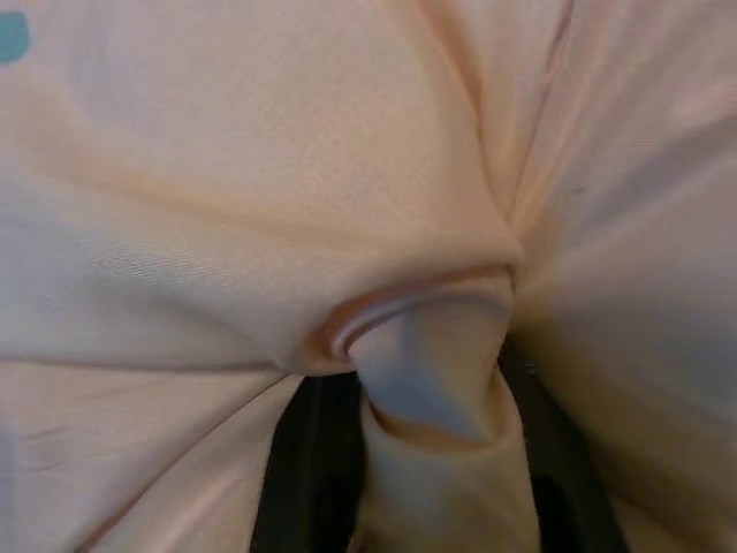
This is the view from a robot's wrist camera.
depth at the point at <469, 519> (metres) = 0.07
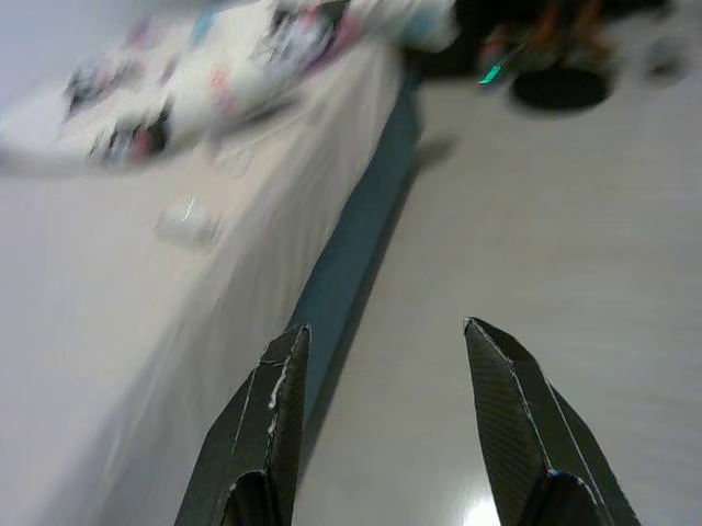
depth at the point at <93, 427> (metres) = 0.48
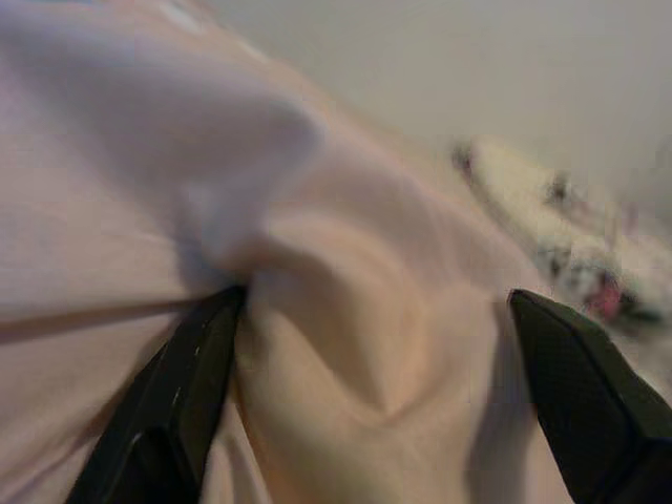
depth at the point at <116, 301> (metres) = 0.09
